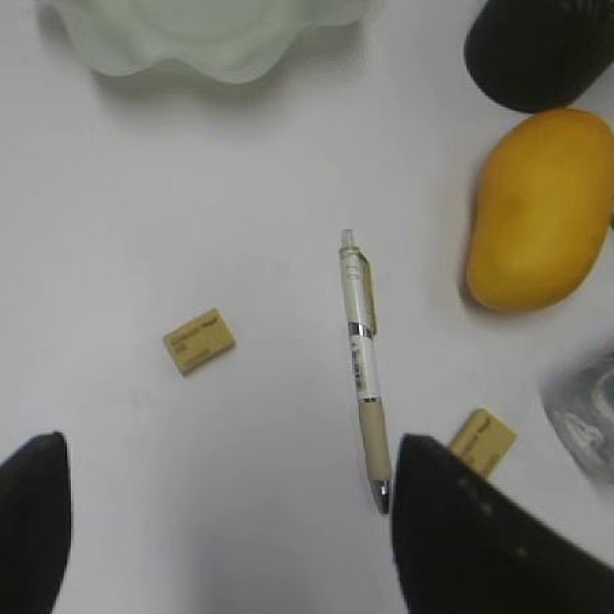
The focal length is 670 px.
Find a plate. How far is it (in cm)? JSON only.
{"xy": [202, 36], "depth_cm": 39.5}
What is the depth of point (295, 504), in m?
0.326
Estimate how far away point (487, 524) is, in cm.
8.7
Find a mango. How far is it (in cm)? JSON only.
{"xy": [542, 208], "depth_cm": 32.0}
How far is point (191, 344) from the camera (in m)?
0.336
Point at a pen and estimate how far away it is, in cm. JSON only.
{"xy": [360, 363], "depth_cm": 33.9}
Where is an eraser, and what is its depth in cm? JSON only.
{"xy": [199, 340], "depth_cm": 33.7}
